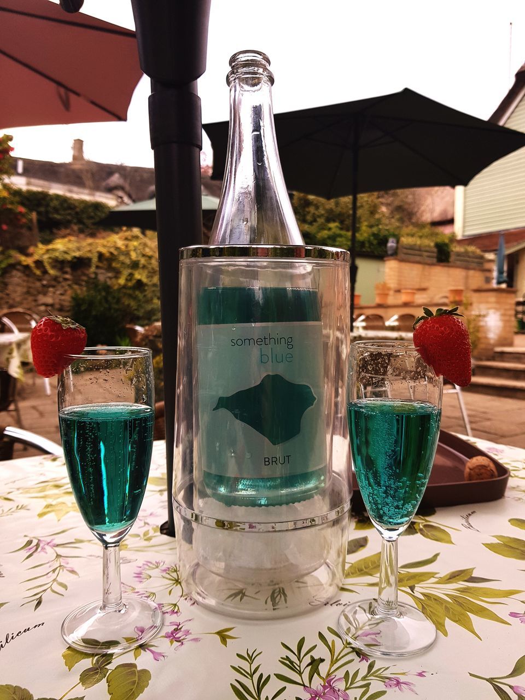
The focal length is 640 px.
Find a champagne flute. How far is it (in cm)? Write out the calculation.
Pixel: (392, 481)
Edges: (386, 654), (392, 344)
Span in the image = √((392 − 386)² + (654 − 344)²) = 310 px
Physical span ≈ 18.8 cm
Depth = focal length × physical span ÷ span in the image = 640 × 18.8 ÷ 310 = 38.8 cm
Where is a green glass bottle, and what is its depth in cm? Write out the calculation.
Pixel: (260, 324)
Edges: (249, 51), (267, 502)
Span in the image = √((267 − 249)² + (502 − 51)²) = 451 px
Physical span ≈ 28.8 cm
Depth = focal length × physical span ÷ span in the image = 640 × 28.8 ÷ 451 = 40.9 cm
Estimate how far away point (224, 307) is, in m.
0.408
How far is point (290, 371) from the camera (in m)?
0.404
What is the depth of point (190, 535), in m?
0.430
